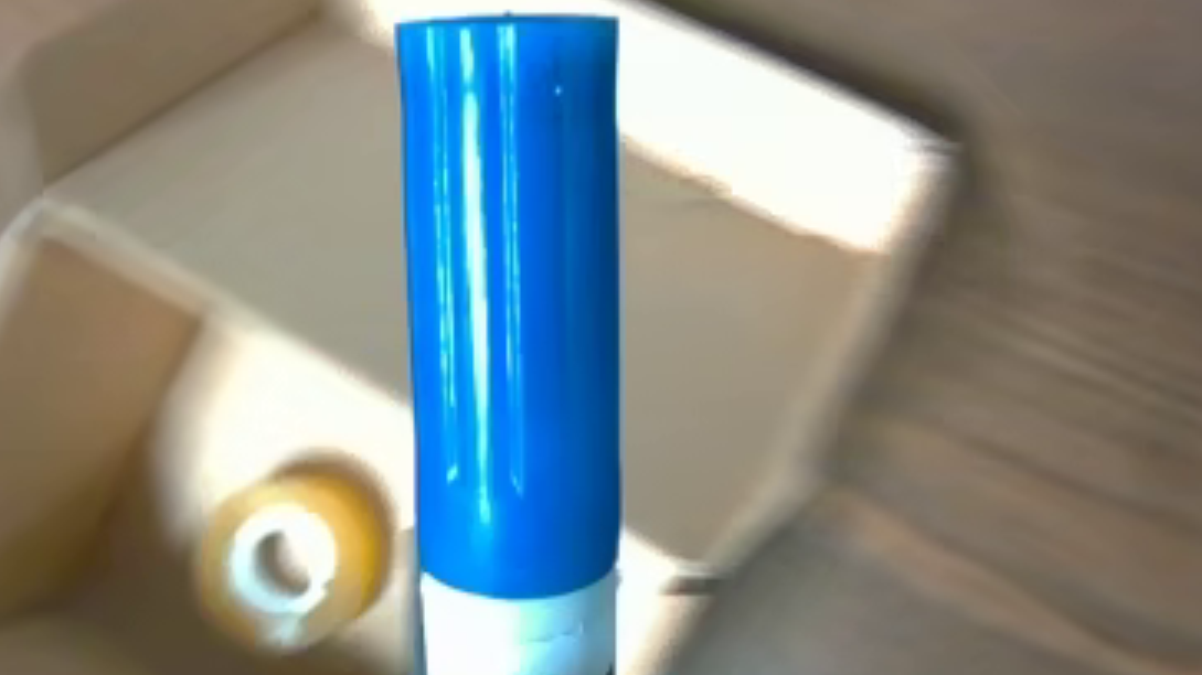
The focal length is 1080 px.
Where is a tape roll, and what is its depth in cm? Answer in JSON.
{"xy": [296, 537], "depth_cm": 35.5}
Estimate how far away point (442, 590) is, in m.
0.078
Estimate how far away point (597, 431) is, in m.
0.075
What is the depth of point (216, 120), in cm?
31.0
